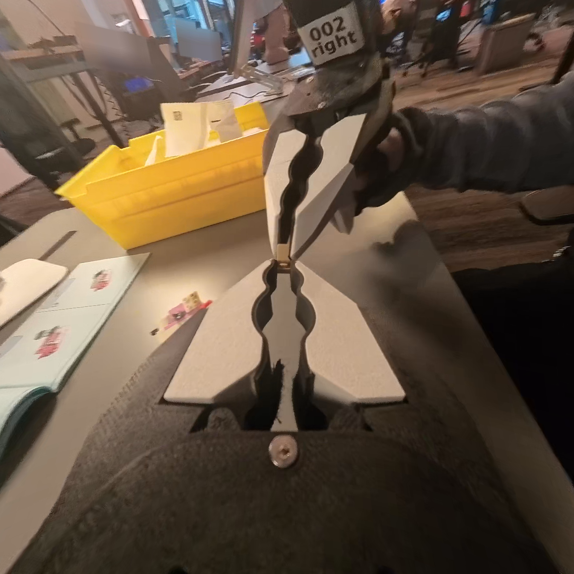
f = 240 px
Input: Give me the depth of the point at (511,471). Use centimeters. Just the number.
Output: 12.4
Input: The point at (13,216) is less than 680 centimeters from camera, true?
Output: Yes
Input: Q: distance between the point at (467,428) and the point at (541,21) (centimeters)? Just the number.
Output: 617.8
